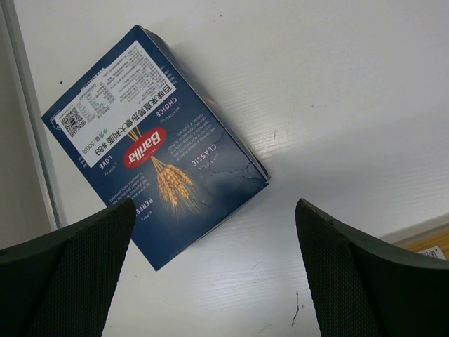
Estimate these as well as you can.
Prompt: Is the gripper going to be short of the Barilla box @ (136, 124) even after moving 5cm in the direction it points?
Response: Yes.

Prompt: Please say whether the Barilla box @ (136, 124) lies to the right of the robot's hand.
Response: No.

